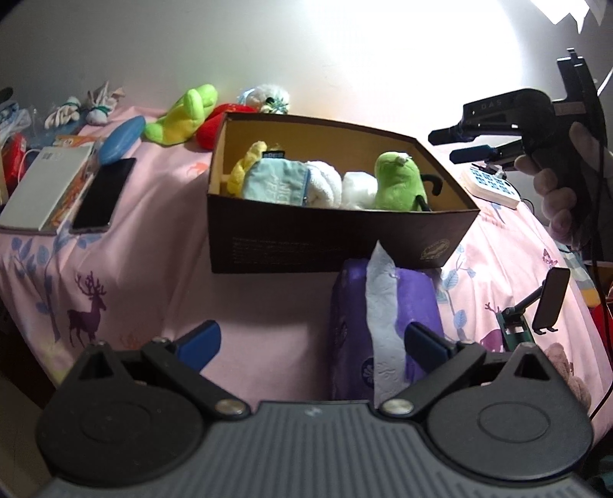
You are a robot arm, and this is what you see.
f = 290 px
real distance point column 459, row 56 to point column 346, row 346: 726 millimetres
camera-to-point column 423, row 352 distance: 117 millimetres
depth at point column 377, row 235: 286 millimetres
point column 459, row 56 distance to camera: 520 millimetres
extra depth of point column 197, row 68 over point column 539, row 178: 337 millimetres
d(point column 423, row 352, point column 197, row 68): 712 millimetres
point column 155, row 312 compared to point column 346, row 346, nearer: point column 346, row 346
